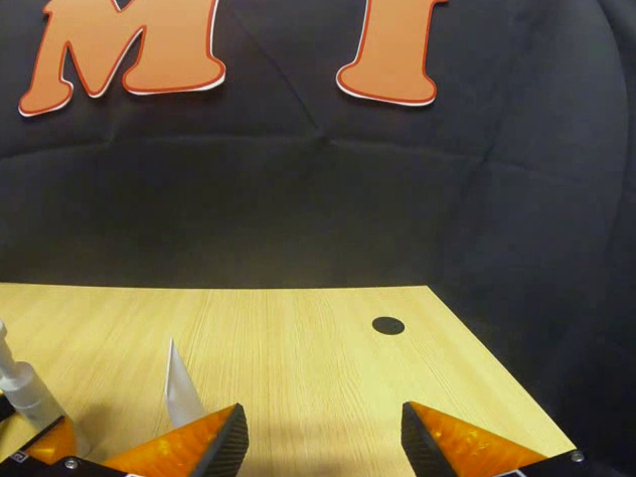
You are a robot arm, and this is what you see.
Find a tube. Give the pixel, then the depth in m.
(179, 388), 0.19 metres
